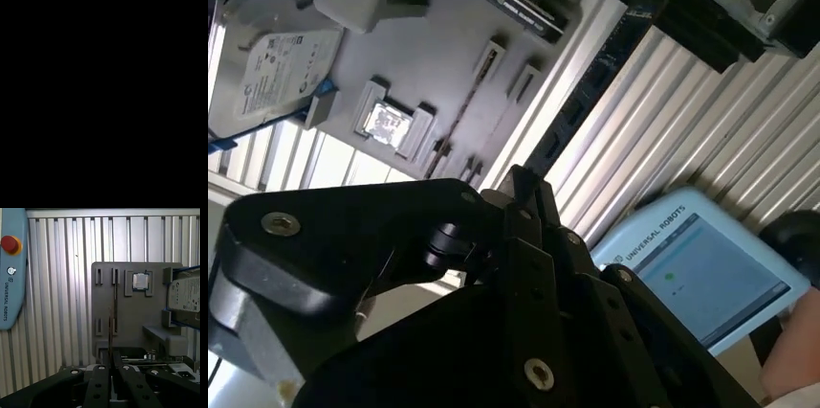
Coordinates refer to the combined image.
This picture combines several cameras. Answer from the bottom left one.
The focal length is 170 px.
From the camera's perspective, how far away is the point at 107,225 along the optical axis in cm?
36.5

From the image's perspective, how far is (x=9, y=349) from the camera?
37.9 cm

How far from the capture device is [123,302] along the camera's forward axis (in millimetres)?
373

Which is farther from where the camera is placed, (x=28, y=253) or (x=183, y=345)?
(x=28, y=253)

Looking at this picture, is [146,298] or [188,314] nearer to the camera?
[188,314]

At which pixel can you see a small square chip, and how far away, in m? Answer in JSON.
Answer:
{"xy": [140, 281], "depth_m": 0.360}

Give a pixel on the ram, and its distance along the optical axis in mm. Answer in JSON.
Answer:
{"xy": [115, 300], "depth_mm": 369}

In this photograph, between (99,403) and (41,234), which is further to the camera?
(41,234)

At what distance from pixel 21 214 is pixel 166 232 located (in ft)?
1.01

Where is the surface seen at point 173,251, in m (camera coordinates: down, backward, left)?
(-0.127, -0.377, -0.166)

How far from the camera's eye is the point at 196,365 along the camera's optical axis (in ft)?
0.89

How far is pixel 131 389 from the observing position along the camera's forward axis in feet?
0.29

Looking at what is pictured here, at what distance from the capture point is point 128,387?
94 mm

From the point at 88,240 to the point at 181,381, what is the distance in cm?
33.5

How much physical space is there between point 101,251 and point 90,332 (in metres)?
0.18

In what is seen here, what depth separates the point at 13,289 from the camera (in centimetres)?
33.4

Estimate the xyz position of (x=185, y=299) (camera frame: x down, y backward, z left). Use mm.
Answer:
(-16, -304, -156)

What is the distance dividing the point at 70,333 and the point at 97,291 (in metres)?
0.12

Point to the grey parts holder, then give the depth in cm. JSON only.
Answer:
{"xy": [131, 316], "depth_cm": 37.7}

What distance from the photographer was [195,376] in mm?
358
